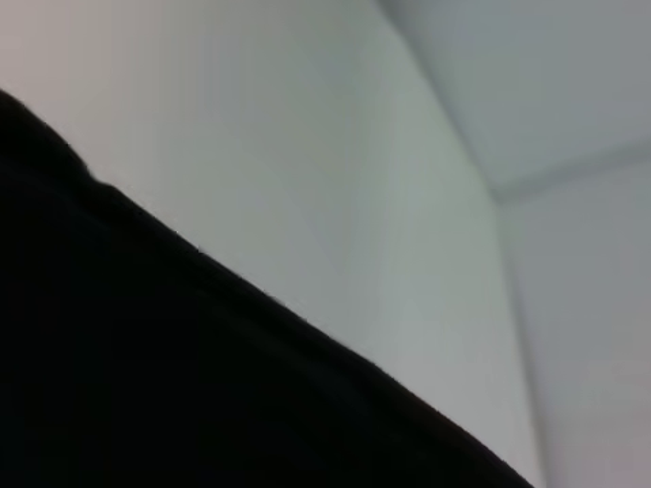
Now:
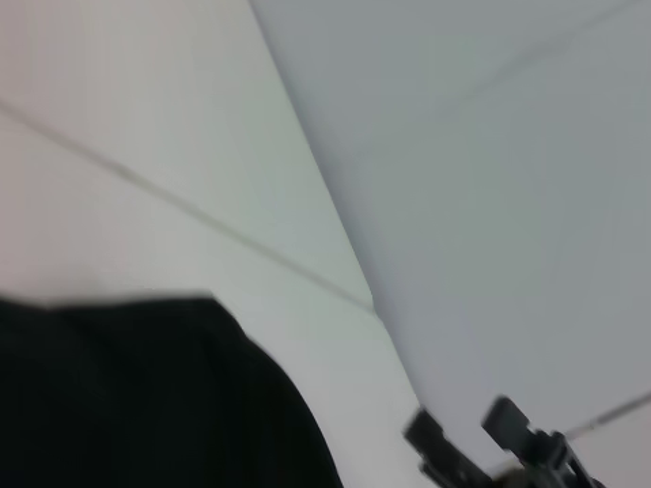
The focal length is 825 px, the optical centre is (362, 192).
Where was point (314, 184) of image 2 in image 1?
[522, 438]
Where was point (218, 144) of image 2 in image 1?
[449, 400]
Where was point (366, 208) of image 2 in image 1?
[566, 474]
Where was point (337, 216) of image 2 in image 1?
[537, 474]
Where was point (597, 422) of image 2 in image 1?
out of view
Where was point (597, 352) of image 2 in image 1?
out of view
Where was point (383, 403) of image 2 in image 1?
out of view
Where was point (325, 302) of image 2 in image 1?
out of view
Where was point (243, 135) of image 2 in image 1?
[471, 389]
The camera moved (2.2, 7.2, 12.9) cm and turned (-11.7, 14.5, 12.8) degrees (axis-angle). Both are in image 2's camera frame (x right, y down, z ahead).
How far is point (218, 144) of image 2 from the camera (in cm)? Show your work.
Same point in image 1: (449, 400)
Lens distortion: small
With the camera's turn undone = (449, 400) rotated by (11.7, -14.5, -12.8) degrees = (265, 227)
Parallax in y = 227 - 144 = 83 px
Pixels from centre = 227 - 192 = 35 px
Depth = (focal length × move down - pixels from centre × move ahead) / parallax = (825 × 7.2 - 35 × 12.9) / 83 = (5940 - 451.5) / 83 = 5488.5 / 83 = 66.1 cm
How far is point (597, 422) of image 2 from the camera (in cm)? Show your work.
Same point in image 1: out of view, so can't triangulate
Depth ≈ 80.1 cm
